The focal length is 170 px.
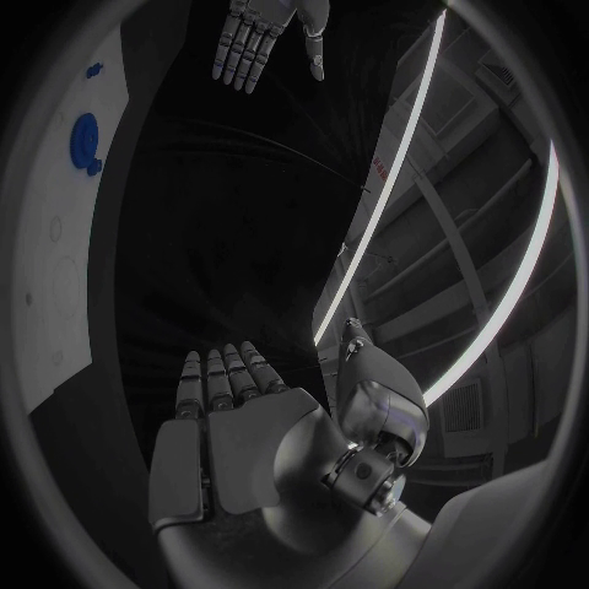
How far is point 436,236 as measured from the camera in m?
1.70

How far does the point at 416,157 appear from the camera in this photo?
1.43 meters

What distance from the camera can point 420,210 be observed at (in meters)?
1.88

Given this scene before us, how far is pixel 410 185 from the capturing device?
1648 millimetres

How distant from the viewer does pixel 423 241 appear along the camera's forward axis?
1901 millimetres

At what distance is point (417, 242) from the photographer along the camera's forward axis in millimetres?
1995

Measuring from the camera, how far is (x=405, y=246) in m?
2.18

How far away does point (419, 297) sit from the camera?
2062 mm

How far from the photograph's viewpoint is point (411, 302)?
217.6 cm
